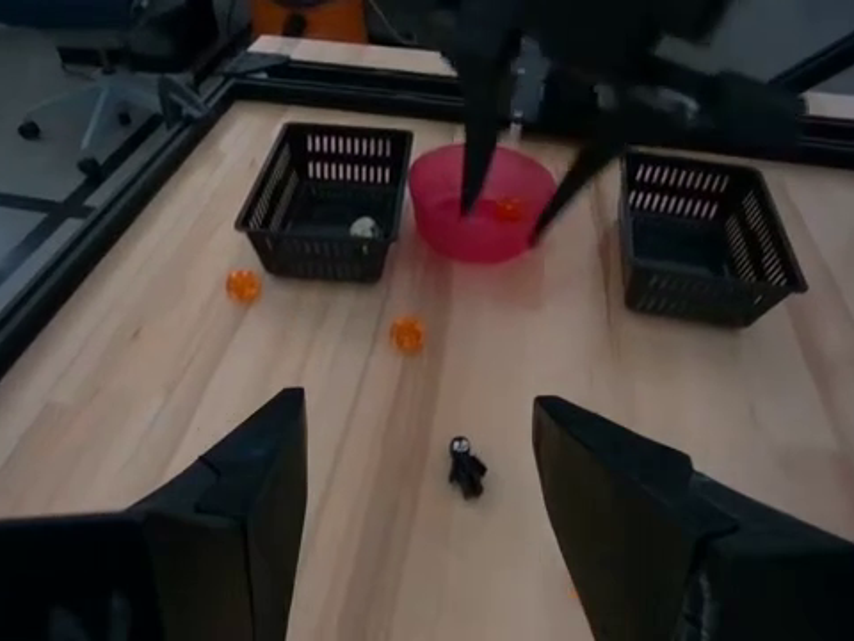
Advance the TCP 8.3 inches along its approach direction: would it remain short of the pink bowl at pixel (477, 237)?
yes
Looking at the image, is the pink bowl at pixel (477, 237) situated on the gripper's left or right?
The answer is right.
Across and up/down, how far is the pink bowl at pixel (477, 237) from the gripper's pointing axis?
It's 1.9 inches right and 1.2 inches down.
